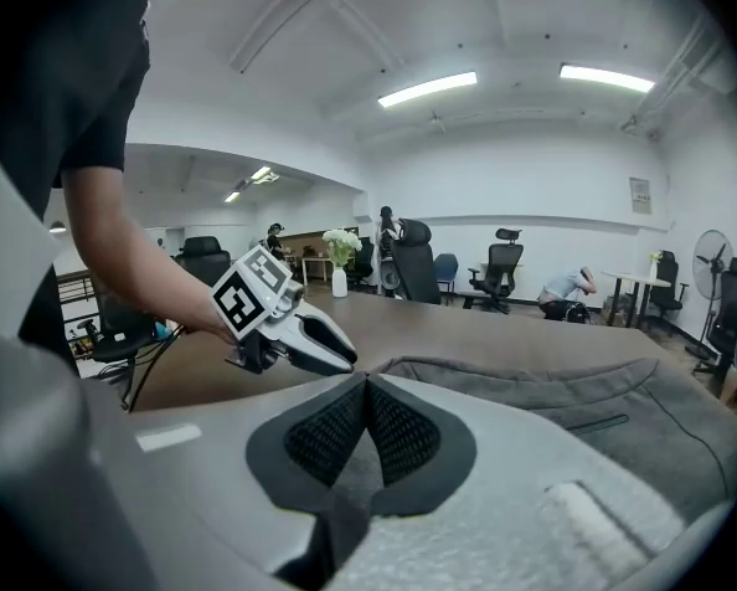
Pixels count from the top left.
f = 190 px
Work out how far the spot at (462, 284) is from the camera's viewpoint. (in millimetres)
About 3135mm.

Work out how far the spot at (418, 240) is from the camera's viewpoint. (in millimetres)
About 1157mm.

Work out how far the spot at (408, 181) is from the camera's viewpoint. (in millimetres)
About 3119mm.

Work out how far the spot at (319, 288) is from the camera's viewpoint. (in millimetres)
About 4380mm.

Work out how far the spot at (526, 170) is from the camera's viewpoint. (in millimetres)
About 1981mm.

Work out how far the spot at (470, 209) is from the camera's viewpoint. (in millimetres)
About 2681mm.

